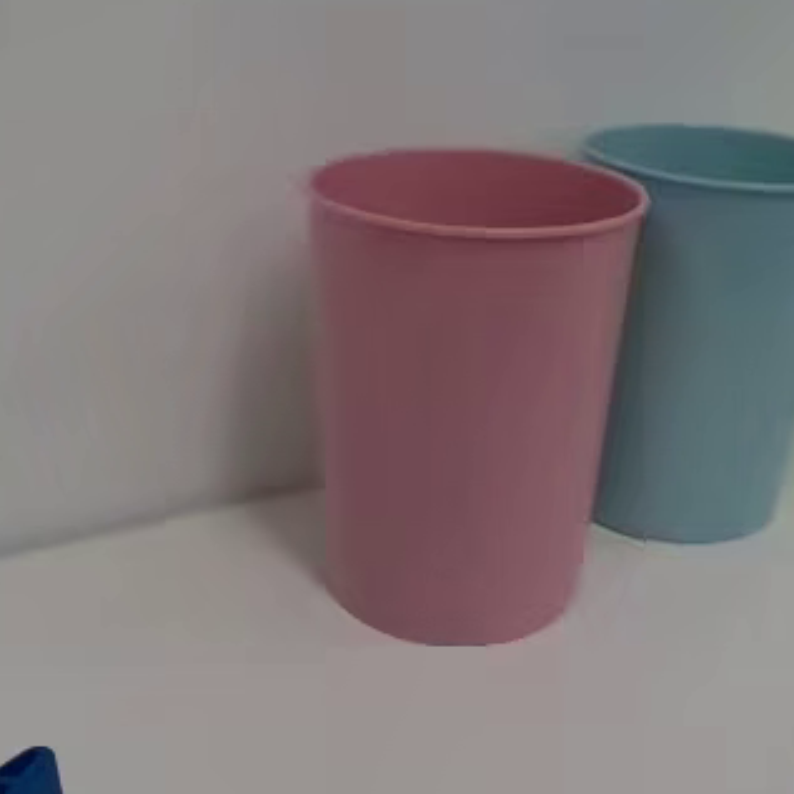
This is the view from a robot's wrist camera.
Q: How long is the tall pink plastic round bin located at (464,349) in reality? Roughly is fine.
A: About 10 inches.
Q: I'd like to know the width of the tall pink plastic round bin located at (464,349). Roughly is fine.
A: About 6 inches.
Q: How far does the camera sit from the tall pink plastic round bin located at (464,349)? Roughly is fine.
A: About 17 inches.
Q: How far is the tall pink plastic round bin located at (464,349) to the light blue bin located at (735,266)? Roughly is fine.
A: About 7 inches.
